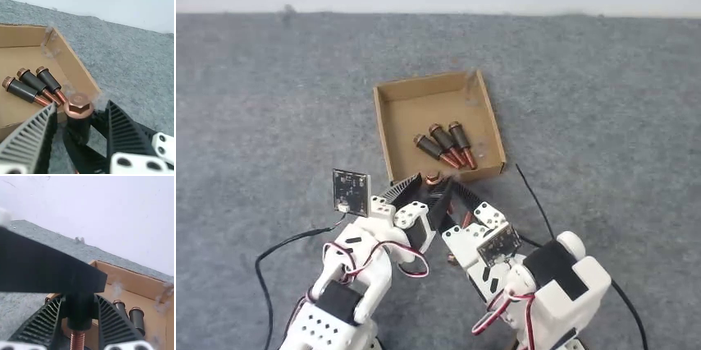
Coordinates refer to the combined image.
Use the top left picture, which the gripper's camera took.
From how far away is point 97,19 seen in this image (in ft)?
1.818

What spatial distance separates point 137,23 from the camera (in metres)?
0.656

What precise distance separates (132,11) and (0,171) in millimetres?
637

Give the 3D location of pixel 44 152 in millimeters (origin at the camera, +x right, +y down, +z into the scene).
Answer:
(-23, 35, 93)

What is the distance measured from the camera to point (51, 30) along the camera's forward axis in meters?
0.337

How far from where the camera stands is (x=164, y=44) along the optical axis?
0.640m

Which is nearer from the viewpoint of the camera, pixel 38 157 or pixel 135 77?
pixel 38 157

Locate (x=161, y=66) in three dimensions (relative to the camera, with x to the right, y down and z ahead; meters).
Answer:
(0.216, -0.058, 0.520)

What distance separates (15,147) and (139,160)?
59 millimetres

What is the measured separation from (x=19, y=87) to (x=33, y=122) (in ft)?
0.500

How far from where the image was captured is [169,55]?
1.962ft

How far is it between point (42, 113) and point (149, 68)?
1.394 ft

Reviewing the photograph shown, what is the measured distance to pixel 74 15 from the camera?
512 mm

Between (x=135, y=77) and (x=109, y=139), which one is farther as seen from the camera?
(x=135, y=77)

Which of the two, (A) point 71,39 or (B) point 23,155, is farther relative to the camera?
(A) point 71,39

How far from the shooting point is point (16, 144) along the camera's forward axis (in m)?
0.089

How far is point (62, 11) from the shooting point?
496mm

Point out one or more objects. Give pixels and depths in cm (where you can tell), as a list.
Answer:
- black sleeve [78, 128]: 13.0 cm
- box [8, 133]
- bolt [78, 104]
